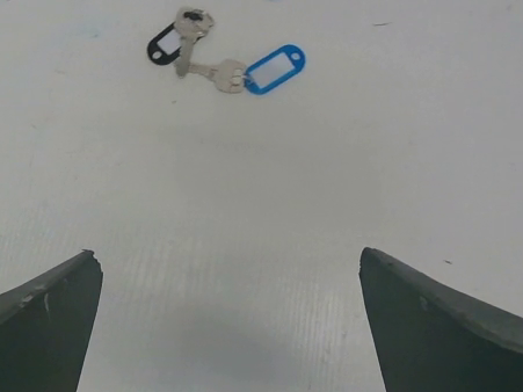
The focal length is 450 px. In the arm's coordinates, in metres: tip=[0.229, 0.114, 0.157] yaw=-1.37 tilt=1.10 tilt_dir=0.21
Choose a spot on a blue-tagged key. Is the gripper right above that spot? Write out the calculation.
Blue-tagged key: at (284, 63)
Where the gripper would land: (233, 280)
Offset right in the picture: about 0.036 m
Offset up in the picture: about 0.151 m
Picture right, in the arm's axes = (cos(yaw), sin(yaw)) = (cos(-1.37), sin(-1.37)) = (0.199, -0.980)
Picture up, in the arm's axes = (-sin(yaw), cos(yaw)) = (0.980, 0.199)
Move = offset right * picture right + offset up * picture up = 0.036 * (0.199, -0.980) + 0.151 * (0.980, 0.199) = (0.155, -0.005) m
Target = tip + move = (0.229, 0.114) + (0.155, -0.005) = (0.384, 0.109) m
Distance to move = sqrt(0.155^2 + (-0.005)^2) = 0.155 m
Lined up (within 0.02 m)? 0.155 >= 0.02, so no
